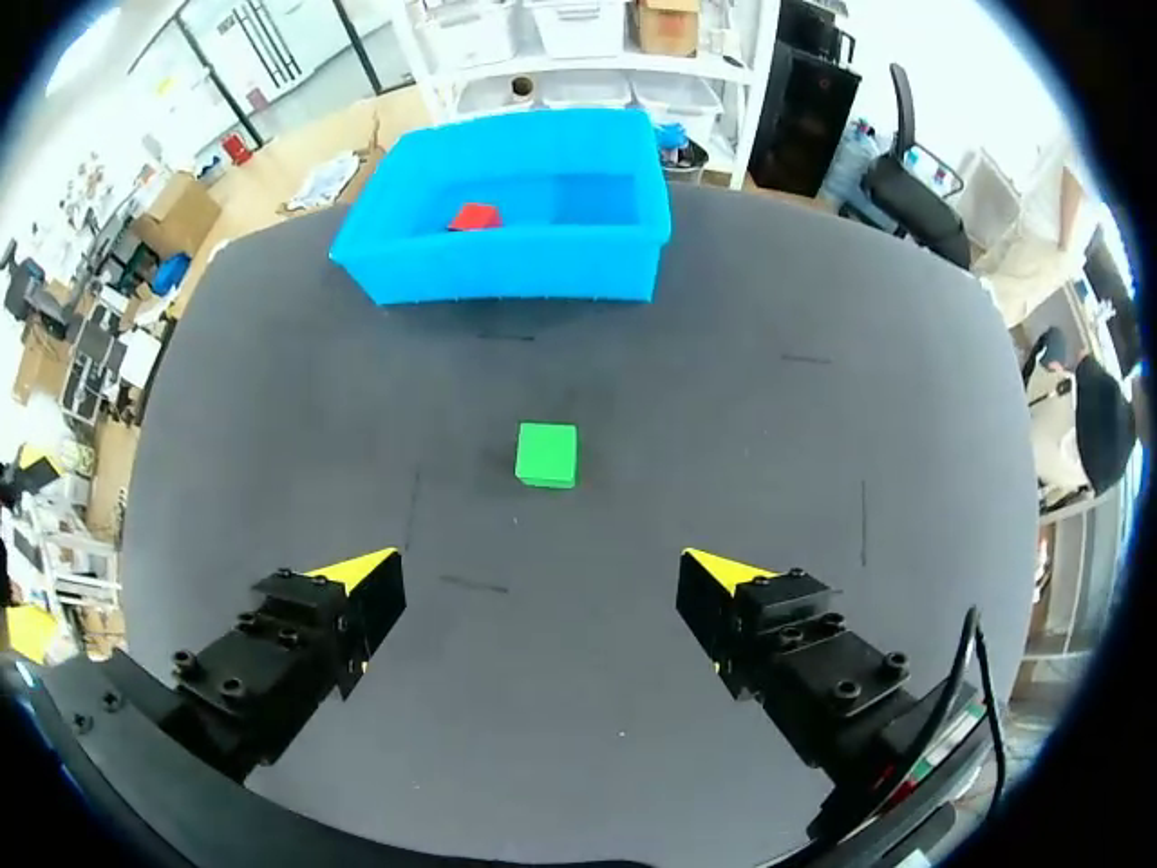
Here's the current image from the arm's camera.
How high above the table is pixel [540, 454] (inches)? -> 1.1 inches
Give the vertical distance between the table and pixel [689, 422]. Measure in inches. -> 0.0 inches
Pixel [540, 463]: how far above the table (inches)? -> 1.1 inches
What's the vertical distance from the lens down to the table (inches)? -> 8.5 inches
